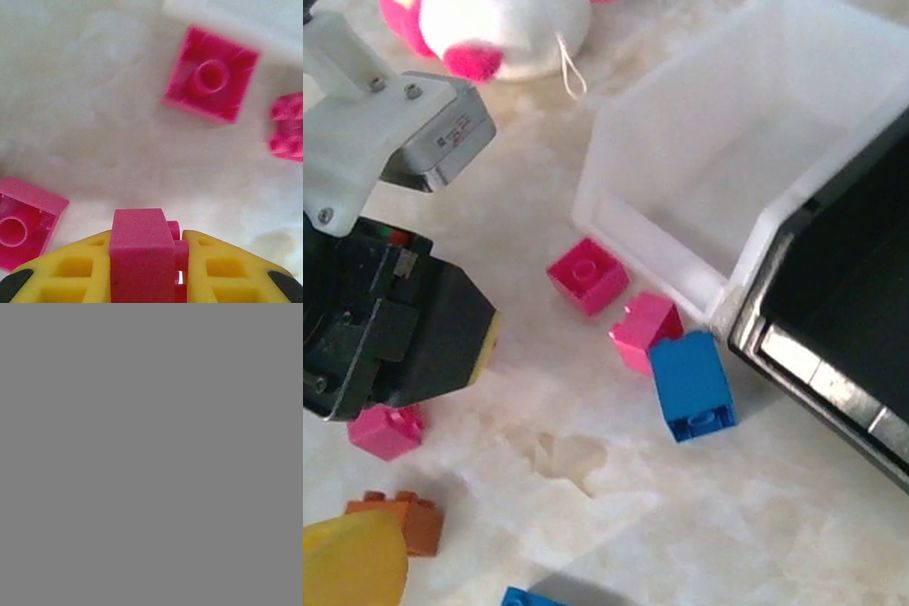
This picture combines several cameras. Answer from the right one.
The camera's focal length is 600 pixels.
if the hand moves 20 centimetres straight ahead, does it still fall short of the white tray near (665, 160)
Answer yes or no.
yes

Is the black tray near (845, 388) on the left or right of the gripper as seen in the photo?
right

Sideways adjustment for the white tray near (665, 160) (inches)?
left 0.6

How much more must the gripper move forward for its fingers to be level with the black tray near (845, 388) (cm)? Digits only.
14.2

